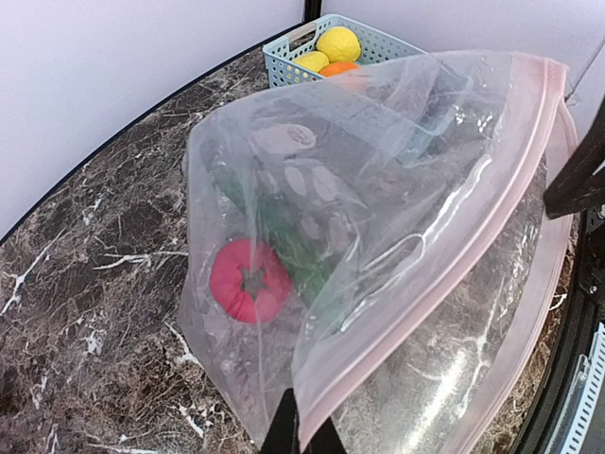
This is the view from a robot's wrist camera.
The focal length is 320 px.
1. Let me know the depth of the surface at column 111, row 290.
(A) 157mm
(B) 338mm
B
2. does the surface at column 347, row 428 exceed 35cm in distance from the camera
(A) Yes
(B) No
B
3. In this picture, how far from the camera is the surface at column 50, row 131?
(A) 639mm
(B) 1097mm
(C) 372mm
C
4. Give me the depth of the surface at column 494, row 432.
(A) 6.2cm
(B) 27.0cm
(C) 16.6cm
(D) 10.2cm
B
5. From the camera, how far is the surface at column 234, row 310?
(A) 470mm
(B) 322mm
B
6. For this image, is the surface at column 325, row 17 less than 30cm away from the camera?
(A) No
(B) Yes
A
